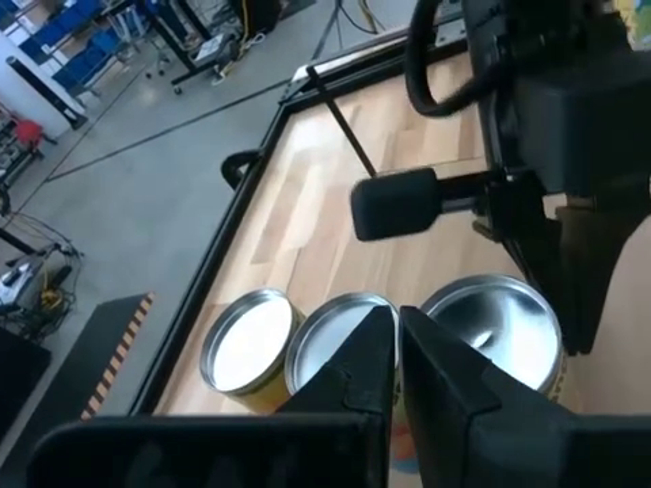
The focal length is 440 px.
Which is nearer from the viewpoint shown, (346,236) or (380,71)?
(346,236)

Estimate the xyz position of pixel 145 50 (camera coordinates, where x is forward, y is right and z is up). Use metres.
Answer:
(5.408, -2.143, 2.316)

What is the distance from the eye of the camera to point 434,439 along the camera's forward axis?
0.07m

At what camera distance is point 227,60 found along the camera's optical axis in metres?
4.25

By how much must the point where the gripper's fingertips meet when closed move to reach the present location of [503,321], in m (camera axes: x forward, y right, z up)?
(0.085, 0.063, -0.015)

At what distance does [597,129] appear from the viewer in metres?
0.13

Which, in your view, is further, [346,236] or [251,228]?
[251,228]

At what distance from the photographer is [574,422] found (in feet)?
0.11

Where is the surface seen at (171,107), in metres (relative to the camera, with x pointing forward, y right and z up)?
(4.366, -1.484, 1.321)

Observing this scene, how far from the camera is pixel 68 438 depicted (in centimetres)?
3.7

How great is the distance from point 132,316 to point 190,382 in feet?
6.48

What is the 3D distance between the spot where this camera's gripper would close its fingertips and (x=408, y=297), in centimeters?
28.4

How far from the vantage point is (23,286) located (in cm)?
282.2

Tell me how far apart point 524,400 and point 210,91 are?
4373 mm

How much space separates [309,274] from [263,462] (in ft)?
1.50

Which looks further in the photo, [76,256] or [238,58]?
[238,58]

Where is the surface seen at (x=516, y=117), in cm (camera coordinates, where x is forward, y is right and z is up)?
(17.3, 7.7, 5.1)

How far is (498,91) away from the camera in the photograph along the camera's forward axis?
18.2cm

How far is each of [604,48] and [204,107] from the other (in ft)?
13.31

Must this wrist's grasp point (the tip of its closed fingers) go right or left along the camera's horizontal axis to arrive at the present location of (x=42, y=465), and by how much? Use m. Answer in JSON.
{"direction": "left", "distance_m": 0.041}

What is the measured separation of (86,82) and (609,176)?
6.19 m

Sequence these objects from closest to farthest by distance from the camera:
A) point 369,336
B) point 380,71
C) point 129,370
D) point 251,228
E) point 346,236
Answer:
1. point 369,336
2. point 346,236
3. point 251,228
4. point 380,71
5. point 129,370

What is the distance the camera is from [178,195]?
9.915 ft

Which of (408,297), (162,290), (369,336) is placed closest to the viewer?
(369,336)

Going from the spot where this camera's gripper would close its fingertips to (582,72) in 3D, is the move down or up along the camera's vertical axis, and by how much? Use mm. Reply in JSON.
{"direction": "up", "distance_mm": 80}

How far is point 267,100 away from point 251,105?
0.546 feet

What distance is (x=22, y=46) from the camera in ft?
16.32
